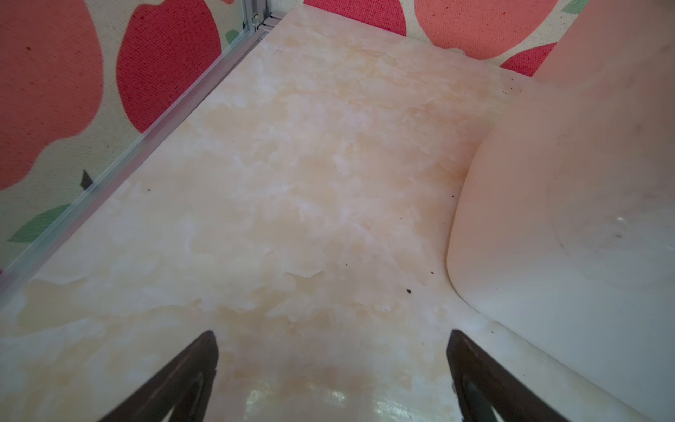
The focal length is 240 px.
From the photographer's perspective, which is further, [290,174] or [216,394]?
[290,174]

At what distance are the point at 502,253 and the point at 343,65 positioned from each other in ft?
0.93

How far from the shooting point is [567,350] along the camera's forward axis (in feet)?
0.46

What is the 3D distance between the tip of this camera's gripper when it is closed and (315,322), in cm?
6.3

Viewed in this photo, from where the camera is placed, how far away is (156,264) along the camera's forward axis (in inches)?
6.21

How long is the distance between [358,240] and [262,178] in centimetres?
9.6

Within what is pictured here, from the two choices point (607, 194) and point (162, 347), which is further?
point (162, 347)

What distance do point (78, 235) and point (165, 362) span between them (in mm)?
105

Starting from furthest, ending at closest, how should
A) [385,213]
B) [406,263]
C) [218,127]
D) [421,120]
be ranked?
[421,120] → [218,127] → [385,213] → [406,263]

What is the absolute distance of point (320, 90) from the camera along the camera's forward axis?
0.918 ft

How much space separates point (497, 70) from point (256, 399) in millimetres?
491

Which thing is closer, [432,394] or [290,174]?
[432,394]

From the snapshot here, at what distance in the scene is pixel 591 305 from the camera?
0.351 ft

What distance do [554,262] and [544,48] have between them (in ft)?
1.36

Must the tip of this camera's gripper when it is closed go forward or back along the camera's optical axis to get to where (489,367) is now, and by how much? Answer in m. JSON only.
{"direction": "back", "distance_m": 0.023}

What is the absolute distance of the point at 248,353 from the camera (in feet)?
0.46

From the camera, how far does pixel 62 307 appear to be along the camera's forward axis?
0.456ft

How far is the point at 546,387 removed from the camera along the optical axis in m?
0.15

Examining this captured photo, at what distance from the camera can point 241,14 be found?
395 millimetres

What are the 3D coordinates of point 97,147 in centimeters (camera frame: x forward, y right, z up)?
(22.5, -22.4, 5.3)

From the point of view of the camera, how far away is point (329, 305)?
0.523 ft

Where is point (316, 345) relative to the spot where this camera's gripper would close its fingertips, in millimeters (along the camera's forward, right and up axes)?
(52, -9, -30)

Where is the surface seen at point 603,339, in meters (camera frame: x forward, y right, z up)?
(0.118, 0.136, -0.063)

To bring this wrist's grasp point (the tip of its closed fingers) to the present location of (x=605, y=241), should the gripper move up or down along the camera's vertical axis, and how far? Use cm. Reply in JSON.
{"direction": "up", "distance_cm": 3.9}

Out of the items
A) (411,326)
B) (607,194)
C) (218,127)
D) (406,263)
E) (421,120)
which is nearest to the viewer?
(607,194)

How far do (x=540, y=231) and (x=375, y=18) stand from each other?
0.41m

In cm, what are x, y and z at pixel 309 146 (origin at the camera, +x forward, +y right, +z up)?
(23.2, -2.2, 5.5)
